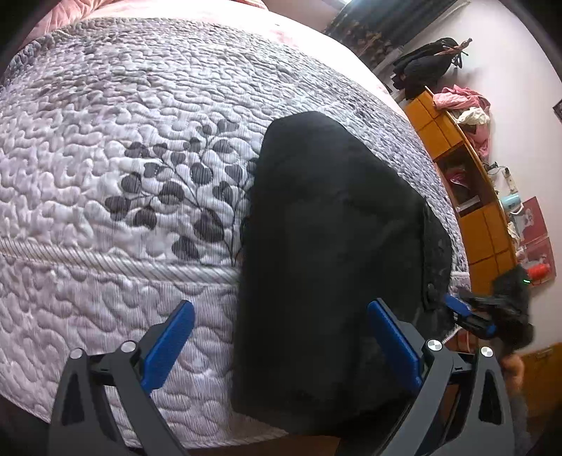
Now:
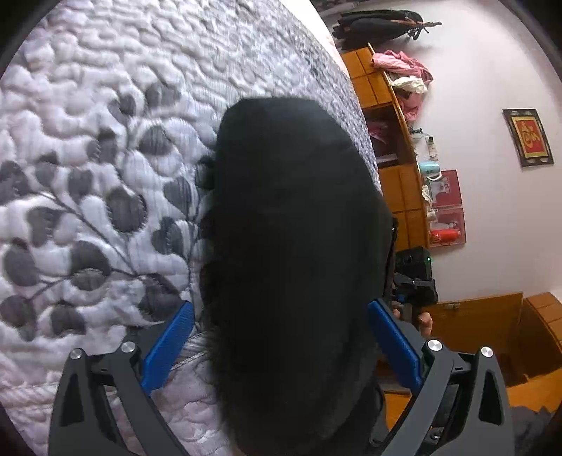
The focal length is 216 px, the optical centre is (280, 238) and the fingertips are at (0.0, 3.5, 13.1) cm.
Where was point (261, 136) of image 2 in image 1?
[279, 137]
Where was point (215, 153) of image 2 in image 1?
[259, 153]
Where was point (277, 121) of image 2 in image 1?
[288, 129]
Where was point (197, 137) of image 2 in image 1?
[250, 148]
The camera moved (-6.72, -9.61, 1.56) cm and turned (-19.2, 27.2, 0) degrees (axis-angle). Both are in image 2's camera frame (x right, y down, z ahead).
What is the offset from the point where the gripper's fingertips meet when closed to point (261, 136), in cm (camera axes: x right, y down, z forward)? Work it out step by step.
In image 1: (279, 137)
Lens distortion: too large to triangulate
Depth by eye ≈ 11.1 cm
Right of the camera ≈ -1.0 cm
Down from the camera ≈ -5.7 cm
From the fingertips = (right, down, depth) - fingertips = (-1.0, -5.7, 11.1) - (0.0, 3.5, 13.1) = (-1.0, -9.2, -2.0) cm
Between the fingers? no
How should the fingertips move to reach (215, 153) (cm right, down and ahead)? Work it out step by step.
In image 1: (259, 153)
Lens distortion: small
With the camera's turn undone = (259, 153) rotated by (19.2, -27.2, 0) degrees = (117, 18)
Parallax in y = 18 - 153 = -135 px
Pixels from centre = 18 - 238 = -220 px
Depth = (focal length × move down - pixels from centre × move ahead) / parallax = (216 × (-9.61) - (-220) × 1.56) / (-135) = (-2075.76 - (-343.2)) / (-135) = -1732.56 / (-135) = 12.8 cm
Right of the camera ≈ -4.2 cm
Down from the camera ≈ -5.6 cm
From the fingertips = (right, down, depth) - fingertips = (-4.2, -5.6, 12.8) - (0.0, 3.5, 13.1) = (-4.2, -9.1, -0.3) cm
Between the fingers? no
